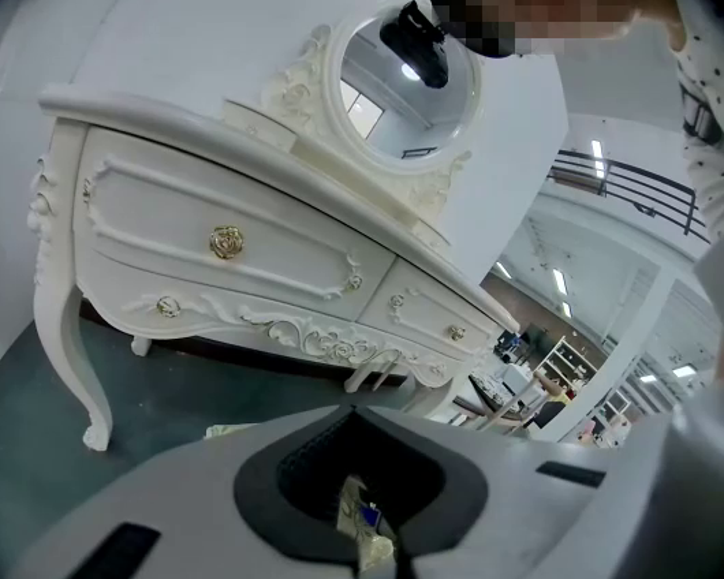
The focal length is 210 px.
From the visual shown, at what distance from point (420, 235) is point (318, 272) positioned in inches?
16.78

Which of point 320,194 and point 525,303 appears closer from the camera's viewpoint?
point 320,194

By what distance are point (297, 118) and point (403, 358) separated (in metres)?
0.603

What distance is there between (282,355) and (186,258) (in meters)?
0.752

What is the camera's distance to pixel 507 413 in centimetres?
80.6

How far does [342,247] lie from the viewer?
0.237 meters

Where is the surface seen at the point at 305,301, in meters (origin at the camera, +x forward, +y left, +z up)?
(0.257, 0.072, -0.014)

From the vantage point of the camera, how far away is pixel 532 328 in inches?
185.81

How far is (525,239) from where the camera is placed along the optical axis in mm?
3703

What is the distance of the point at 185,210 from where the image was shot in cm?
14.1

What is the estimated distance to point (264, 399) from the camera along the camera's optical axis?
703 mm

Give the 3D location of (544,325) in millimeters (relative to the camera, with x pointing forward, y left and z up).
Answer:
(4510, -4901, -882)

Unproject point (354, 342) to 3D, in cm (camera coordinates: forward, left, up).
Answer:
(31.7, 1.2, -8.3)

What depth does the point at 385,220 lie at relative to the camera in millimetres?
221

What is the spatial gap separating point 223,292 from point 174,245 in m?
0.073

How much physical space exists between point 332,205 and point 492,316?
37.8 centimetres

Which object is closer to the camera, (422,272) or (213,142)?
(213,142)

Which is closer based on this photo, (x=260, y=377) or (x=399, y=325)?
(x=399, y=325)

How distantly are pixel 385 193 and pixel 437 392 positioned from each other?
589 mm

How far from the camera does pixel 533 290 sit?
186.97 inches

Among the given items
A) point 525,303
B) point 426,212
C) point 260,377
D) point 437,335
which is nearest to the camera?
point 437,335

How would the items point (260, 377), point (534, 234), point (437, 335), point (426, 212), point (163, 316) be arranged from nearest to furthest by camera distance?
point (163, 316) → point (437, 335) → point (426, 212) → point (260, 377) → point (534, 234)

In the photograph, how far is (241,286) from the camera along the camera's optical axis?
0.208 meters
